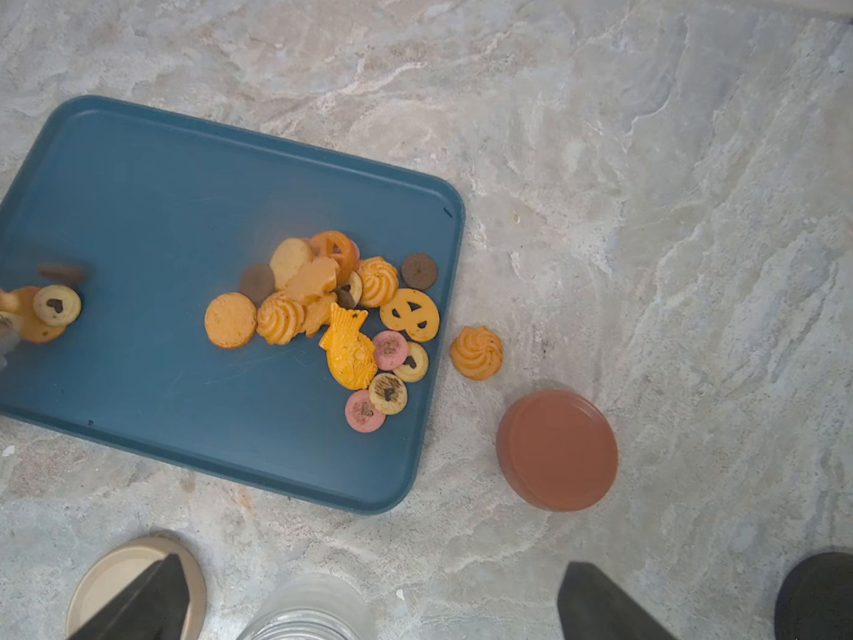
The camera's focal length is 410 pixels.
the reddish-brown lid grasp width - 88 mm
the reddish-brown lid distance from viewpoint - 300 mm
